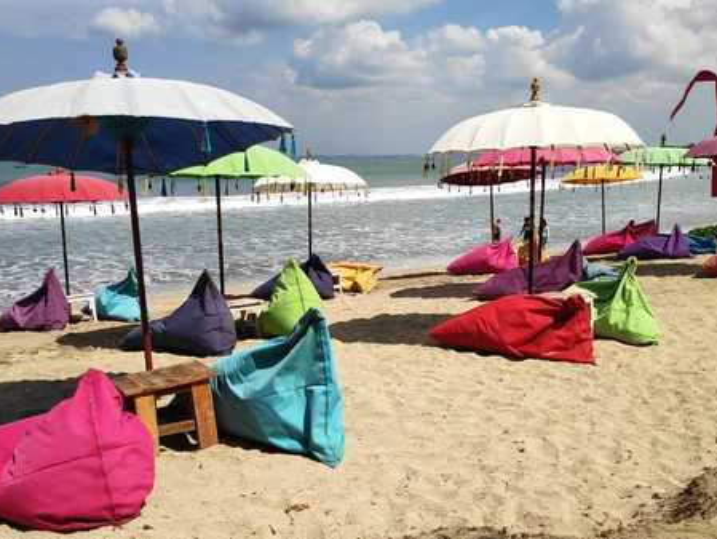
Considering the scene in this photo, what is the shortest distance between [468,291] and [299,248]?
9.93m

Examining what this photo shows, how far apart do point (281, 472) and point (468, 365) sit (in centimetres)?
280

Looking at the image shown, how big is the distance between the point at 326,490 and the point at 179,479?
902 millimetres

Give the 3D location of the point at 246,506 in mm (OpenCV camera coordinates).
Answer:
(-619, 1310, 3761)

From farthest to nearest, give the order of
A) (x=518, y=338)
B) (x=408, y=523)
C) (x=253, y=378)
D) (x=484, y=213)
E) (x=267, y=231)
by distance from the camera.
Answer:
1. (x=484, y=213)
2. (x=267, y=231)
3. (x=518, y=338)
4. (x=253, y=378)
5. (x=408, y=523)

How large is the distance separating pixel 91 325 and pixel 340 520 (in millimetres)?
6714

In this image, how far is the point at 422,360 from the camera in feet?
22.0

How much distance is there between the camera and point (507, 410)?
5.28 metres

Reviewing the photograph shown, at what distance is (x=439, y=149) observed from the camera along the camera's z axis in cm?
684

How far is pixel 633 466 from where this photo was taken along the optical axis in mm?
4279

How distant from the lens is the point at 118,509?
3542 mm

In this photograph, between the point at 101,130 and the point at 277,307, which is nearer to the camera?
the point at 101,130

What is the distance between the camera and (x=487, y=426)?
4.96 meters

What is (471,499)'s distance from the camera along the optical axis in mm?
3866

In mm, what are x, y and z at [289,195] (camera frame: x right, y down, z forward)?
(-4089, -4375, 40410)

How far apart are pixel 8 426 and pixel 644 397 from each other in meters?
4.69

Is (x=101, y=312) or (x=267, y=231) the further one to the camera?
(x=267, y=231)

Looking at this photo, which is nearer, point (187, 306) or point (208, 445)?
point (208, 445)

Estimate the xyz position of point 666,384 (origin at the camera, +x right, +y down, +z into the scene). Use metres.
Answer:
(2.68, 1.00, 5.86)

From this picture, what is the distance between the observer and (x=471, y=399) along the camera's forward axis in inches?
218

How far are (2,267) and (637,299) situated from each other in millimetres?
15087

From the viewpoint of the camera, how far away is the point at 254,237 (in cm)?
2292

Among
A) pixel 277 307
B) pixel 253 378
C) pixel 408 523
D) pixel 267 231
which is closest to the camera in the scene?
pixel 408 523
